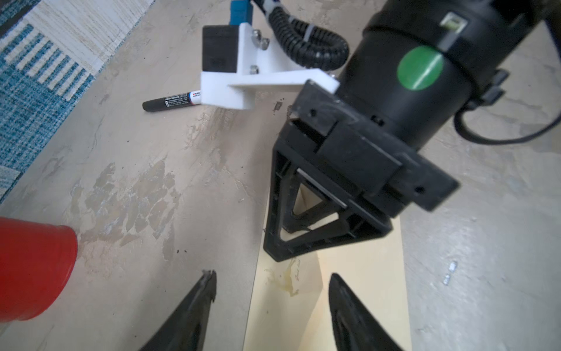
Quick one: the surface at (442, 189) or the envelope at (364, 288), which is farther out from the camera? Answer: I think the envelope at (364, 288).
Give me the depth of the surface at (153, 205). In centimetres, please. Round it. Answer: The camera is 22 centimetres from the surface at (153, 205).
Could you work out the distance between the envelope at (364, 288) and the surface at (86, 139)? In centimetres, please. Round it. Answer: ~41 centimetres
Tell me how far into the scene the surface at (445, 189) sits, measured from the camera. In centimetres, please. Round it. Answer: 7 centimetres or so.
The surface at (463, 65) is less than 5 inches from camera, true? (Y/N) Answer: Y.
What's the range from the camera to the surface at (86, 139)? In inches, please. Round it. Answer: It's roughly 12 inches from the lens.
